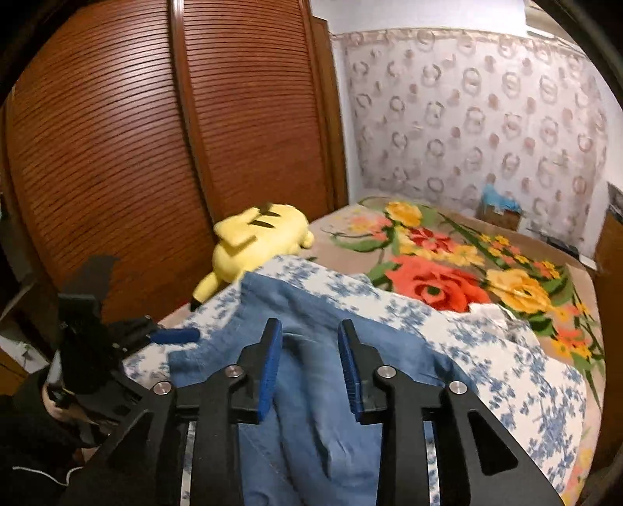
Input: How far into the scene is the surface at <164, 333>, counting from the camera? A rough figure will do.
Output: 20 centimetres
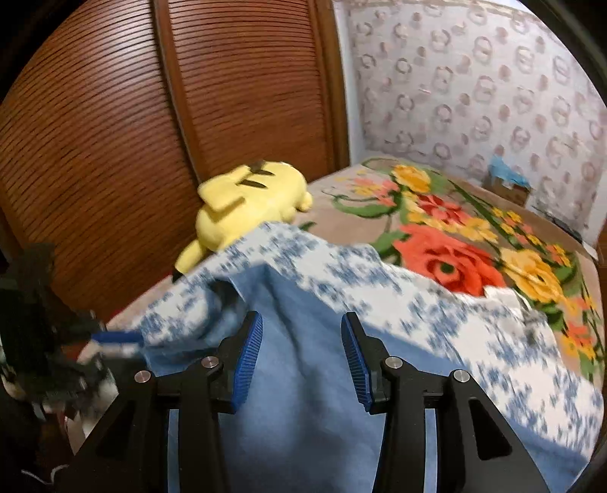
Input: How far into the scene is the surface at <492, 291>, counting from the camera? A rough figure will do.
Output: 50 centimetres
